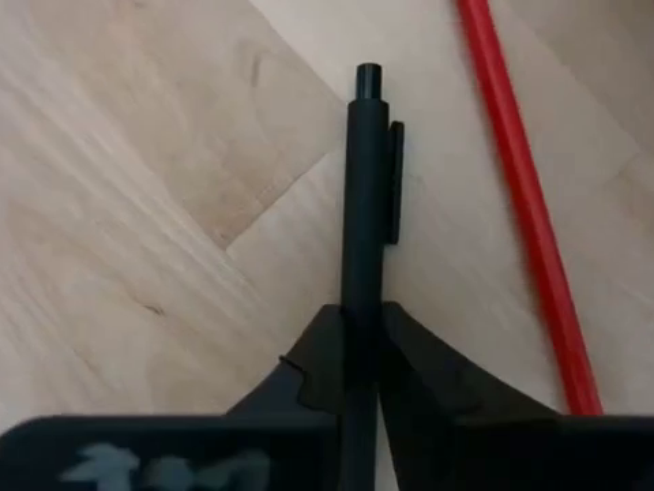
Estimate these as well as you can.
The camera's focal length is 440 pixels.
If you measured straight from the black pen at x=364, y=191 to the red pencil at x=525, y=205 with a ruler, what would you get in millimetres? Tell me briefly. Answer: Straight line: 38 millimeters.
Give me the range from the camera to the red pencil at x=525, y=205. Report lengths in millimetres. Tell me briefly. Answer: Maybe 103 millimeters.
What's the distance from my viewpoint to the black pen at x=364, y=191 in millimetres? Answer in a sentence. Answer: Its depth is about 99 millimeters.
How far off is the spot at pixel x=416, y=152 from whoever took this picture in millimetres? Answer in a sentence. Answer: It's 112 millimeters away.
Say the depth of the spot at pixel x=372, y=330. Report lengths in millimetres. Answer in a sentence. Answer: Its depth is about 98 millimeters.
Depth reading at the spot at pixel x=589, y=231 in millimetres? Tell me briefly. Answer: Somewhere near 110 millimeters.
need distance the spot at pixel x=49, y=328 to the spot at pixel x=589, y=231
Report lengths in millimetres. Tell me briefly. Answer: 143 millimeters or so.
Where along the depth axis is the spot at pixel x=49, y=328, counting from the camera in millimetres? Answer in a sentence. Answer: It's roughly 117 millimeters from the lens.
